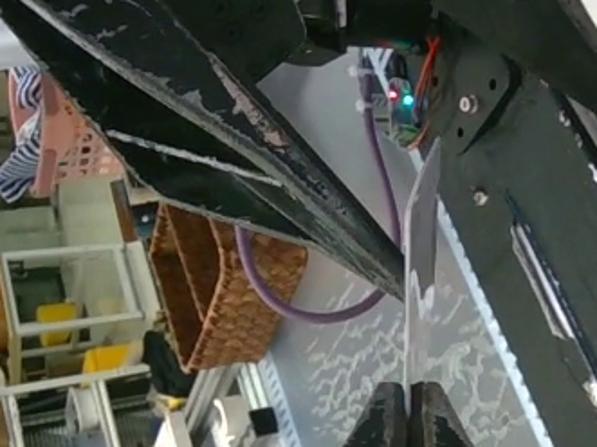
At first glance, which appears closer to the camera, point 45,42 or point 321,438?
point 45,42

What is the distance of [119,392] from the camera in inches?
151.49

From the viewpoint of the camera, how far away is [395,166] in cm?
54.6

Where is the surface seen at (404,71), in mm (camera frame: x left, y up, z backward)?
(-71, 99, -519)

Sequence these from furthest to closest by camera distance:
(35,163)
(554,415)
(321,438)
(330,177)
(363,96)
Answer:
(35,163) → (321,438) → (363,96) → (554,415) → (330,177)

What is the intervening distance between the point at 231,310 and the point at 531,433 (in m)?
0.347

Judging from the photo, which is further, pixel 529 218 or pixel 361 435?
pixel 529 218

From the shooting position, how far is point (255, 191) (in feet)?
0.619

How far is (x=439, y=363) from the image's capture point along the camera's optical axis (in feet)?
1.667

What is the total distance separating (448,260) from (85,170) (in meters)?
0.573

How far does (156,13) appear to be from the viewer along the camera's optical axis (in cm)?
15.0

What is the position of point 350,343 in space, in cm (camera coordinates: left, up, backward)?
(-4.4, -9.7, -62.9)

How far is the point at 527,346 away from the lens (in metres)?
0.424

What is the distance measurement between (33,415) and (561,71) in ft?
12.572

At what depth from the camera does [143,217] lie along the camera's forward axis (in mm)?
832

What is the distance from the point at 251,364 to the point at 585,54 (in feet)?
2.338

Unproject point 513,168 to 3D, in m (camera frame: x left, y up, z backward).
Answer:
(-0.120, 0.031, -0.427)

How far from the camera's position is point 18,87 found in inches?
35.67

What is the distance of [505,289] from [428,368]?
10.6 centimetres

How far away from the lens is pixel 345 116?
0.603 metres

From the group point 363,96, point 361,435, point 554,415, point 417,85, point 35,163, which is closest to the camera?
point 361,435

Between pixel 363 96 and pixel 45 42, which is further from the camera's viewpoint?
pixel 363 96

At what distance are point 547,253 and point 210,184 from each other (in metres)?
0.263
